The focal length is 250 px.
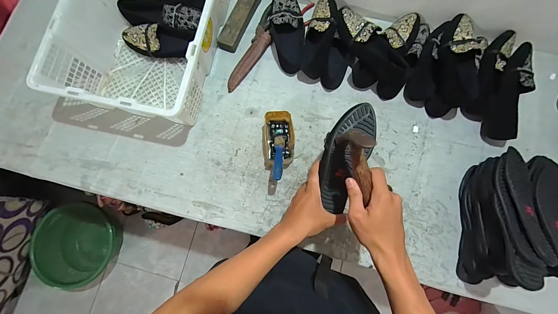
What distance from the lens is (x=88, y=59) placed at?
65.2 cm

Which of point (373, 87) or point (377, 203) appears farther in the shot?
point (373, 87)

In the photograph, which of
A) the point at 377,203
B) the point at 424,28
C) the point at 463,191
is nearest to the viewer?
the point at 377,203

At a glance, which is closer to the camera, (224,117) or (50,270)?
(224,117)

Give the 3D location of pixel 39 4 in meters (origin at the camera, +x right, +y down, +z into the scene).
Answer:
(-0.730, -0.465, 0.757)

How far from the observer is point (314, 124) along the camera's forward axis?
0.678 metres

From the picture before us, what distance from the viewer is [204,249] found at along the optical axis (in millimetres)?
1316

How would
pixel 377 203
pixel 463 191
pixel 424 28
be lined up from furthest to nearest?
1. pixel 424 28
2. pixel 463 191
3. pixel 377 203

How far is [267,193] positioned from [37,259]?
1.317 meters

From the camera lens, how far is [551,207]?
0.522m

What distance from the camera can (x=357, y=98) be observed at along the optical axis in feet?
2.225

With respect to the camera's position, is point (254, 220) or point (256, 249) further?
point (254, 220)

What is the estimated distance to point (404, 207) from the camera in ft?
2.074

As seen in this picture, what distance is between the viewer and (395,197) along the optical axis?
1.228 ft

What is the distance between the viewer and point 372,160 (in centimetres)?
64.4

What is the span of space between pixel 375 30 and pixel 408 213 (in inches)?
18.64

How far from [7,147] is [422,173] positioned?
1.083 meters

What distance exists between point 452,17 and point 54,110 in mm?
1096

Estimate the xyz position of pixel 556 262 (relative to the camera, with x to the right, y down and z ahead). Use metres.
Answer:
(0.506, 0.192, 0.453)

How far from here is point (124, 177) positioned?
64.7 centimetres

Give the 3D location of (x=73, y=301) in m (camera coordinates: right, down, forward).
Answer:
(-1.049, 0.739, 1.267)

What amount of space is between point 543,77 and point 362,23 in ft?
1.688

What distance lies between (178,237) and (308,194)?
1109mm
